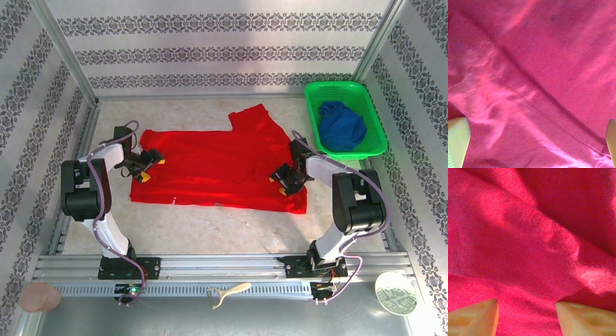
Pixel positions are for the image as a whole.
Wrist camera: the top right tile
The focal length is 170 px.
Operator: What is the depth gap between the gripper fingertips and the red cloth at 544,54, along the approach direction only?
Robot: around 0.024 meters
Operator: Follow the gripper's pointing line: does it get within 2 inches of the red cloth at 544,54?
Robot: yes
